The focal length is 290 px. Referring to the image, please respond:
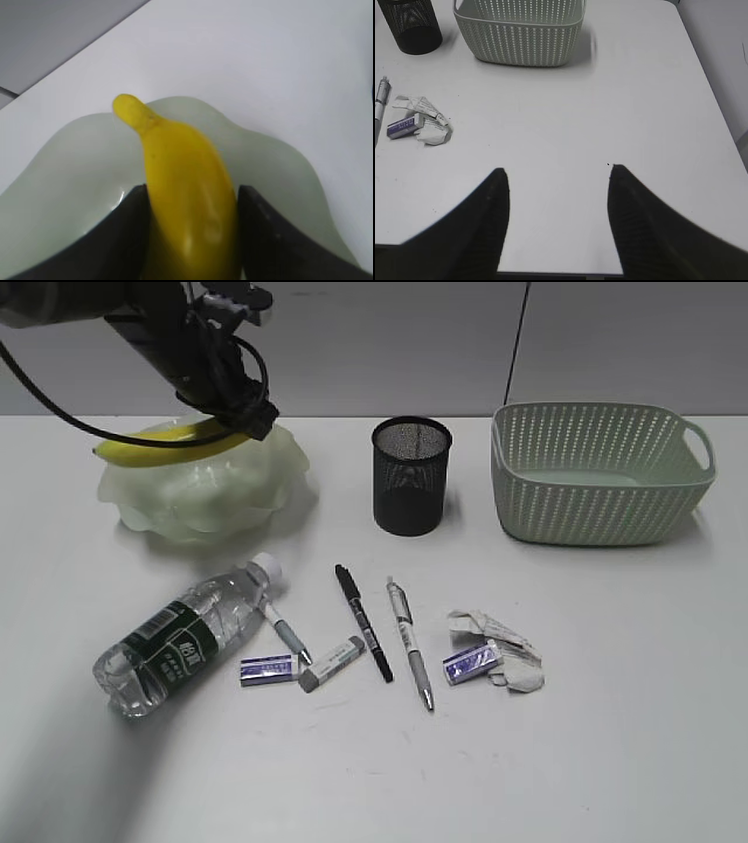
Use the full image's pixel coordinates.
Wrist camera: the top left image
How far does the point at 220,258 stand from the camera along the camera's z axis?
9.7 cm

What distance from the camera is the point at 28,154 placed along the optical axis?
235 mm

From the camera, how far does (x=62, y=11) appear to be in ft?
0.689

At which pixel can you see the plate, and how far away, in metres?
(52, 192), 0.184 metres

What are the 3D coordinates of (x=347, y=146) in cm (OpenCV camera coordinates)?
(11.4, 1.2, 20.4)

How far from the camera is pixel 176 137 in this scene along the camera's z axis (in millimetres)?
120

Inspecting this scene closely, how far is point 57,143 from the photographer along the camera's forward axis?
17.7 centimetres

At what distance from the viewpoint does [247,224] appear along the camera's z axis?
0.102 metres

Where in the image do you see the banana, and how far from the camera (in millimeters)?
(186, 192), 103 millimeters

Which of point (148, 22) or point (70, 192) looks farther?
point (148, 22)

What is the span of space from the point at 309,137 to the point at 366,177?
4.5 cm

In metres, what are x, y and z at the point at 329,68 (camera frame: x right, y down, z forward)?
(0.106, -0.045, 0.216)

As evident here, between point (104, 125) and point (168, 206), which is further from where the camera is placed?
point (104, 125)

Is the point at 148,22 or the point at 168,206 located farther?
the point at 148,22

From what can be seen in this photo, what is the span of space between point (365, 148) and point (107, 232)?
191 mm

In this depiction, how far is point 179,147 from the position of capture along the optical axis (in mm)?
115

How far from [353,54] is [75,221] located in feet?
0.772

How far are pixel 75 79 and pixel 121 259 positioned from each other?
7.85 inches

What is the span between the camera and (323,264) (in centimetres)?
6.6
